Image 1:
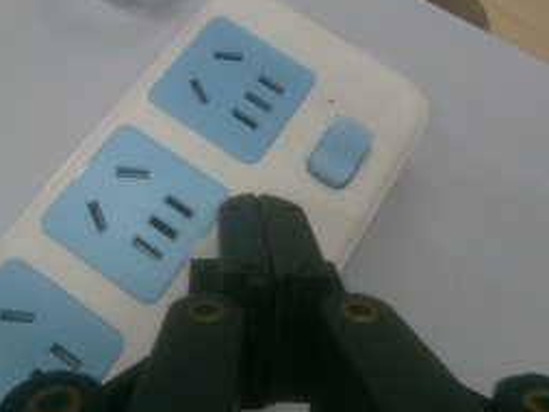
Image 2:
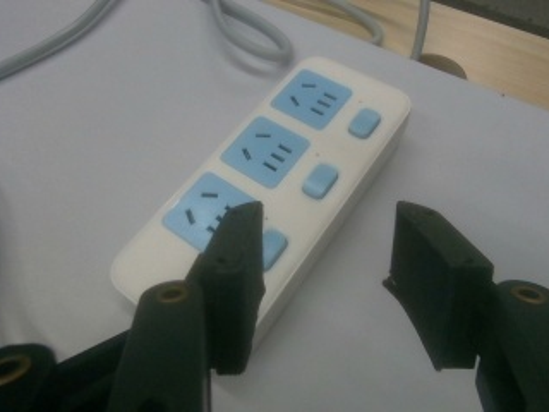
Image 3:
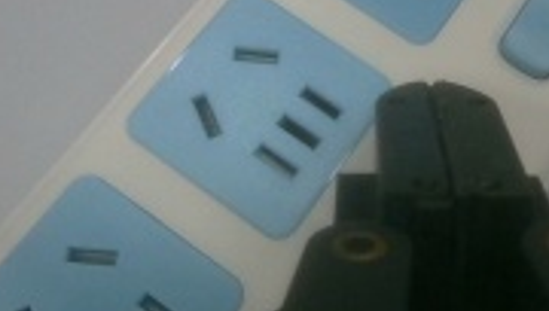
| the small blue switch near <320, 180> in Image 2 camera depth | 176 millimeters |
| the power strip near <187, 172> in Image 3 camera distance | 113 millimeters |
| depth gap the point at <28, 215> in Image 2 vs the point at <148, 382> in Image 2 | 165 millimeters |
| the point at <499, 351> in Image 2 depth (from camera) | 63 millimeters |
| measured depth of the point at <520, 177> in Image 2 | 202 millimeters |
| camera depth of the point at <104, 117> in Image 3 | 117 millimeters |
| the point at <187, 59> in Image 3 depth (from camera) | 118 millimeters |
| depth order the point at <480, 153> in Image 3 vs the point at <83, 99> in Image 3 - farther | the point at <83, 99> in Image 3 |
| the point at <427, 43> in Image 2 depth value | 288 millimeters |
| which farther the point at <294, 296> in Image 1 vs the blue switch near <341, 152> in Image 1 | the blue switch near <341, 152> in Image 1 |
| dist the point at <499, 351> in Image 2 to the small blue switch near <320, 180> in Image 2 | 121 millimeters |
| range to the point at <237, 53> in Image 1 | 129 millimeters |
